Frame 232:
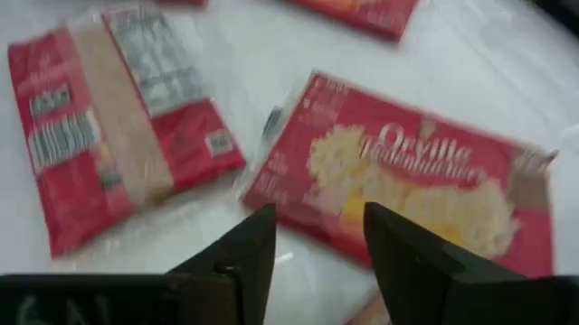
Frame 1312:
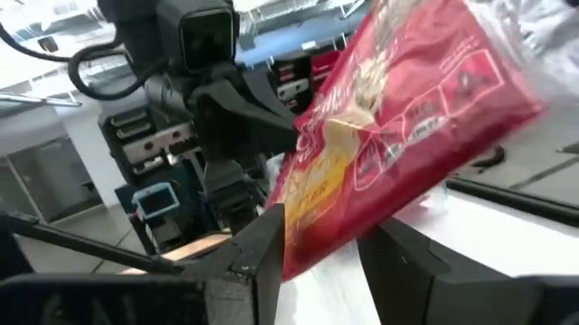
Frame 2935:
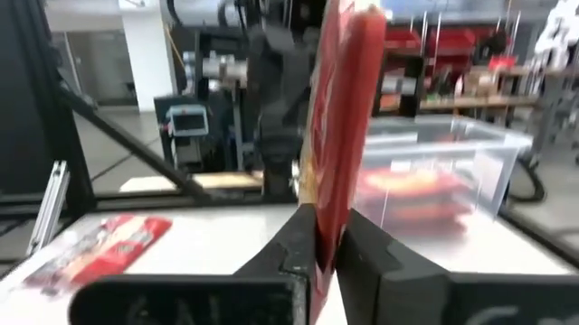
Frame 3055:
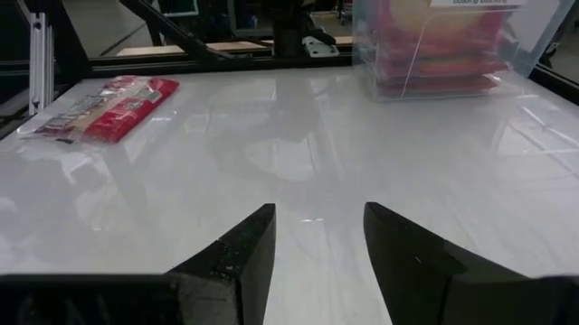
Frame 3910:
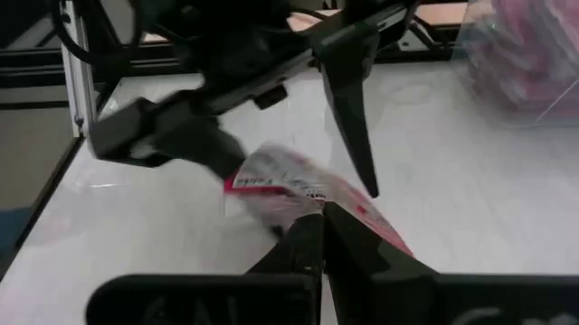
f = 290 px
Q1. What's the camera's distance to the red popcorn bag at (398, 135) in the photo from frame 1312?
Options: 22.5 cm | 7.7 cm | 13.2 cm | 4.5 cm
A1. 7.7 cm

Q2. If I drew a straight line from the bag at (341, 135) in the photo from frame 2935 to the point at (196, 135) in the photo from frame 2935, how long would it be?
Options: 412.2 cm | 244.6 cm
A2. 244.6 cm

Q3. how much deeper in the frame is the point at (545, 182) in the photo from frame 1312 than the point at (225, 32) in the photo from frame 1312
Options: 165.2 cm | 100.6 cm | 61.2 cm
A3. 165.2 cm

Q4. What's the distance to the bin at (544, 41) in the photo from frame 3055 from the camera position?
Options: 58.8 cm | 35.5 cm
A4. 35.5 cm

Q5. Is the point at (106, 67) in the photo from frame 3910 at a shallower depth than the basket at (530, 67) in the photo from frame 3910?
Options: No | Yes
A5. No

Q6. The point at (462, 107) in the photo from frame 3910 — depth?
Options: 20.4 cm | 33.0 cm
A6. 33.0 cm

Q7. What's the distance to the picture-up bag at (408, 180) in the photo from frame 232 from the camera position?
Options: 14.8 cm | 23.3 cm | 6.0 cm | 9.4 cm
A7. 14.8 cm

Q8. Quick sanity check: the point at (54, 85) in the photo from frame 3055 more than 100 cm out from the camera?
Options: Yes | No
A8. No

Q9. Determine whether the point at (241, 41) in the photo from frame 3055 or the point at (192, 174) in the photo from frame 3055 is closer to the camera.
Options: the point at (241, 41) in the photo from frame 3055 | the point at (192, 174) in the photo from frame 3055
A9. the point at (192, 174) in the photo from frame 3055

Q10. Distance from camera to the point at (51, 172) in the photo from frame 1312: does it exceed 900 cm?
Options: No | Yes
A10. No

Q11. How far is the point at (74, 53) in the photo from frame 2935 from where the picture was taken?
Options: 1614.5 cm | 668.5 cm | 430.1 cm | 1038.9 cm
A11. 430.1 cm

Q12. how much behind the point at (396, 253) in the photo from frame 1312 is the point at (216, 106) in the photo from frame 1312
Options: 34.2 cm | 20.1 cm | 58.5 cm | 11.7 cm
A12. 11.7 cm

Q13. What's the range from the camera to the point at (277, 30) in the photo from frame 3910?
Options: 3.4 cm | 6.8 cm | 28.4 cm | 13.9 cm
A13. 13.9 cm

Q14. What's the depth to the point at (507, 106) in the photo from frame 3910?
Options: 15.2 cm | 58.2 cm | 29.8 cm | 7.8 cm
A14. 29.8 cm

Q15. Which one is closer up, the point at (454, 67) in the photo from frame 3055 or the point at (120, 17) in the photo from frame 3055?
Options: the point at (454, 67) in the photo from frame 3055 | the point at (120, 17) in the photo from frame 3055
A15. the point at (454, 67) in the photo from frame 3055

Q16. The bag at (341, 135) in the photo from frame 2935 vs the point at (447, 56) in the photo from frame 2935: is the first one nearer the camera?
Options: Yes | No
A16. Yes

